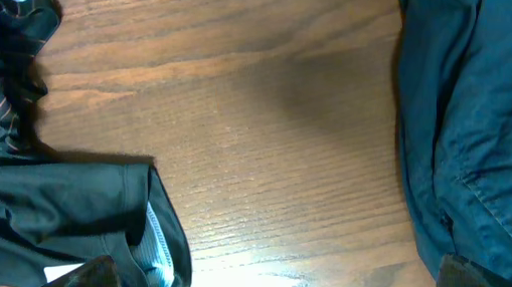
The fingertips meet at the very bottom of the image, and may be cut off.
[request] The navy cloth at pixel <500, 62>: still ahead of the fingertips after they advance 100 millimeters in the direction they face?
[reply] Yes.
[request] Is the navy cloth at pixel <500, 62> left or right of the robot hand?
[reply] Right.
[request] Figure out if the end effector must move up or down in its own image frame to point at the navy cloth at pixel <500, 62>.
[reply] Up.
